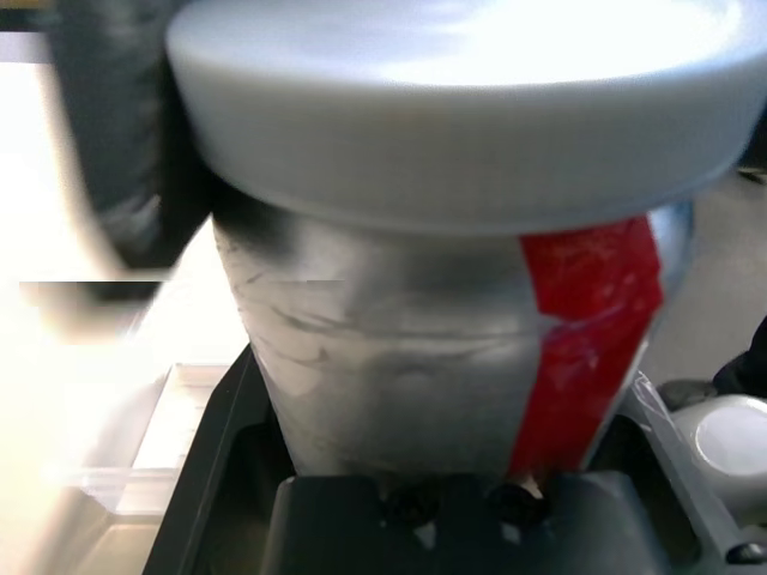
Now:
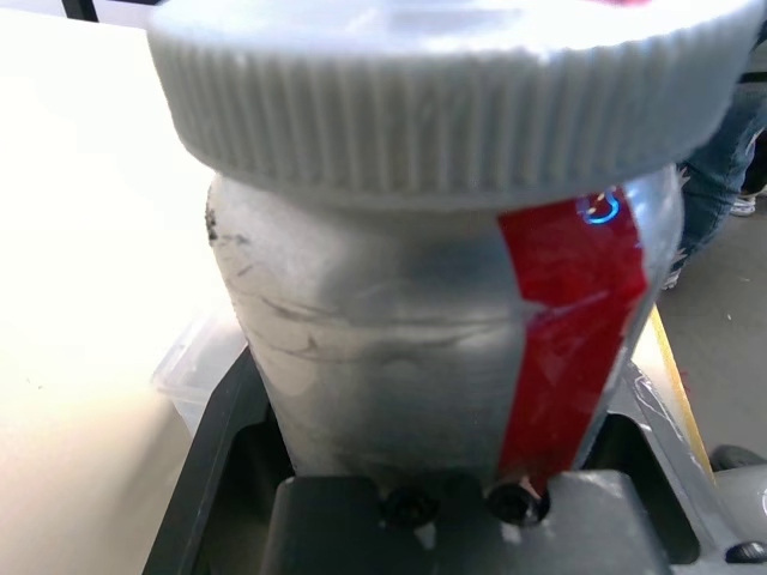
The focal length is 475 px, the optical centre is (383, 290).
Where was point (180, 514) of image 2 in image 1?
on the gripper
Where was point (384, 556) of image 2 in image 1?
on the gripper
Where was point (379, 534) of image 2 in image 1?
on the gripper
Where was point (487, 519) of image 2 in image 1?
on the gripper
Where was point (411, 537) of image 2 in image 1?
on the gripper
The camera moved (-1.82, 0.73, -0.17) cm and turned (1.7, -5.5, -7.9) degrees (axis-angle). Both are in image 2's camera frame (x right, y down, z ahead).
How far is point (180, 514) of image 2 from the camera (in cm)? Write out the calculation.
Match in image 1: it moves with the camera, so can't triangulate
Depth: about 6.9 cm
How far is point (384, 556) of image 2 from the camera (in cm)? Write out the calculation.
Match in image 1: it moves with the camera, so can't triangulate
Depth: about 5.5 cm
